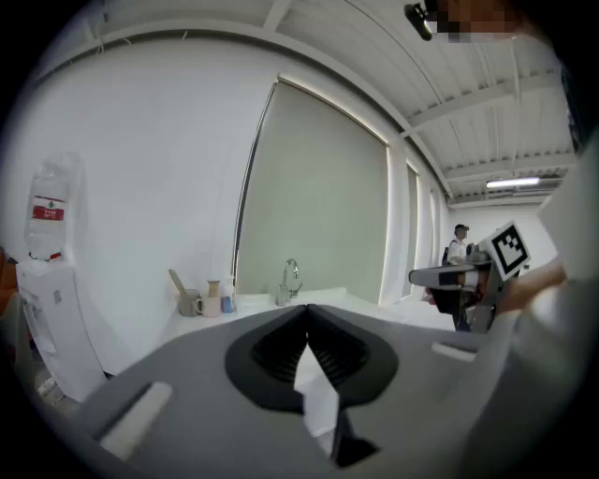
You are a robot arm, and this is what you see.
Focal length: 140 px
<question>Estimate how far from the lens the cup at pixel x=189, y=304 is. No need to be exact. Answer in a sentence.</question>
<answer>The distance between the lens and the cup at pixel x=189, y=304 is 0.4 metres.</answer>
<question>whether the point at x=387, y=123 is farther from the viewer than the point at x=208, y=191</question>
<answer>yes</answer>
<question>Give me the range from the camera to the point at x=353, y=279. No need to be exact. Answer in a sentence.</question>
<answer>The point at x=353, y=279 has a depth from the camera of 1.2 metres.</answer>
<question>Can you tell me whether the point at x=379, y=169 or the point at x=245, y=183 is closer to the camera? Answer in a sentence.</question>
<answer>The point at x=379, y=169 and the point at x=245, y=183 differ in depth, and the closer of them is the point at x=245, y=183.</answer>
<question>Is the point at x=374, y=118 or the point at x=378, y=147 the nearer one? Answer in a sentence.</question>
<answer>Between the point at x=374, y=118 and the point at x=378, y=147, the one more in the foreground is the point at x=374, y=118.</answer>
